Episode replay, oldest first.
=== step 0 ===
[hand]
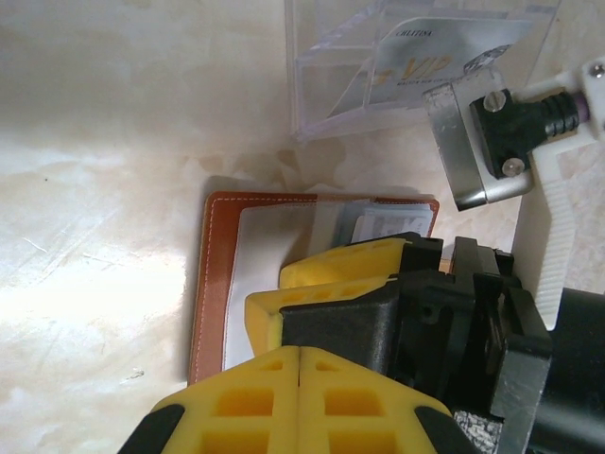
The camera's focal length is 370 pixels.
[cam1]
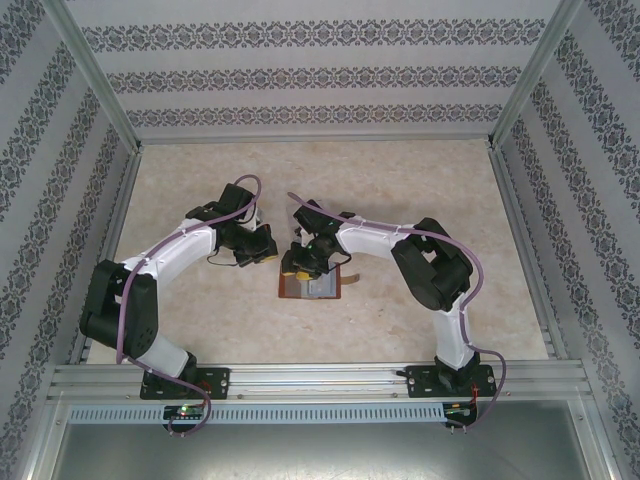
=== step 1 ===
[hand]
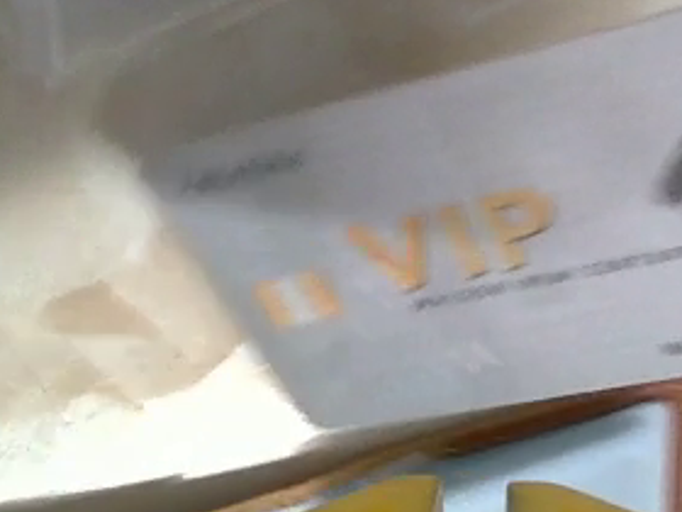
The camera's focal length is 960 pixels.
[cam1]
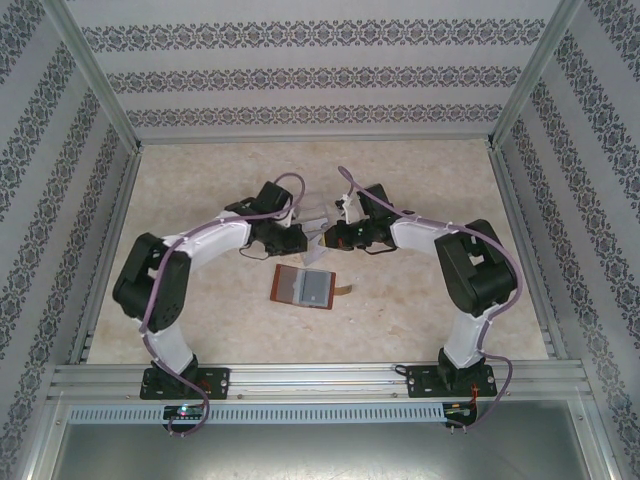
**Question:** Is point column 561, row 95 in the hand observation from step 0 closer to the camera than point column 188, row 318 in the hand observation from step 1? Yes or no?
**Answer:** Yes.

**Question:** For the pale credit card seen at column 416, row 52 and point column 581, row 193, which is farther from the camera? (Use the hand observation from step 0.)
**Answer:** Point column 581, row 193.

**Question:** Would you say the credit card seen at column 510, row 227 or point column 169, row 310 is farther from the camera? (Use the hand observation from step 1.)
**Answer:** Point column 169, row 310.

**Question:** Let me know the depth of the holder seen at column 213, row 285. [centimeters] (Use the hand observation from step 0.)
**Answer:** Approx. 17.3 cm.

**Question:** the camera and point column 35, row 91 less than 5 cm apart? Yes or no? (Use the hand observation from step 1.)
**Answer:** No.

